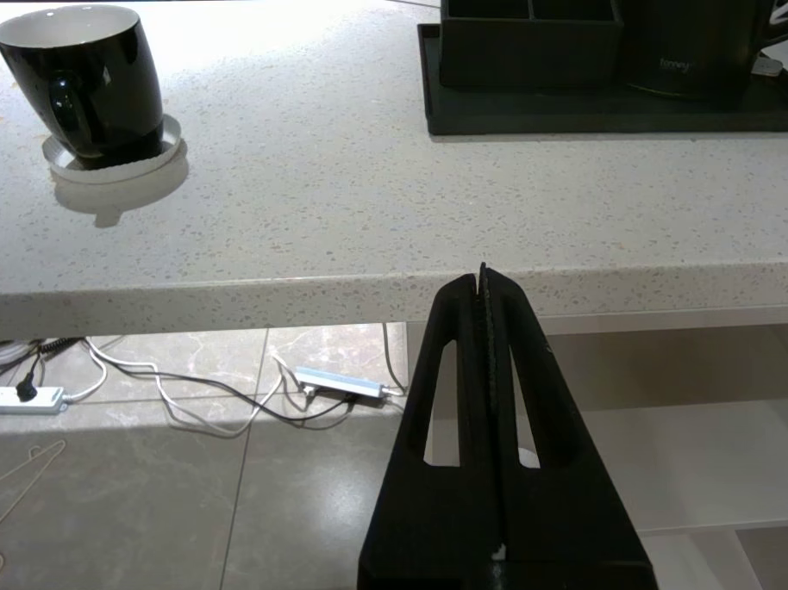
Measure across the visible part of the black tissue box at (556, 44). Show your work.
Real size ≈ 15.8 cm
Edge pixels: (441, 44), (618, 44)
Size in pixels = 618 - 441 = 177 px
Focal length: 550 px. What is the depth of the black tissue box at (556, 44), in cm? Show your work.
Depth = focal length · real size / size in pixels = 550 · 15.8 / 177 = 49.1 cm
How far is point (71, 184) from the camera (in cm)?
40.2
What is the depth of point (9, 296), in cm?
30.8
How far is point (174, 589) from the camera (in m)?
0.99
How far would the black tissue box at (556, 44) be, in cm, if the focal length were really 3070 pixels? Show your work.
Depth = focal length · real size / size in pixels = 3070 · 15.8 / 177 = 274.0 cm
